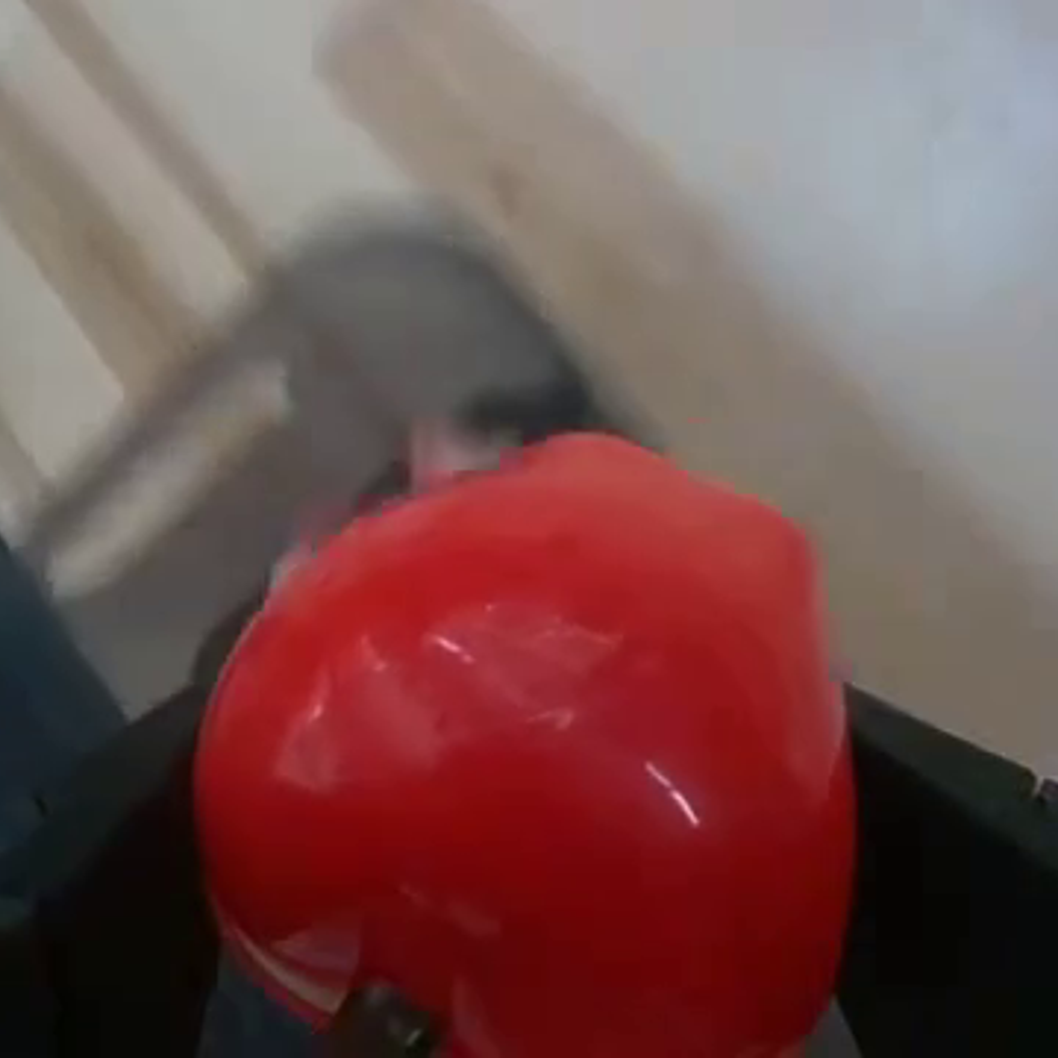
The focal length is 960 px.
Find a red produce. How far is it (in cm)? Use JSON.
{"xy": [530, 747], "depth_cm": 6.6}
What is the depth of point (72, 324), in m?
0.25
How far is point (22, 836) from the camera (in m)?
0.07
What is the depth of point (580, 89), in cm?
20.1
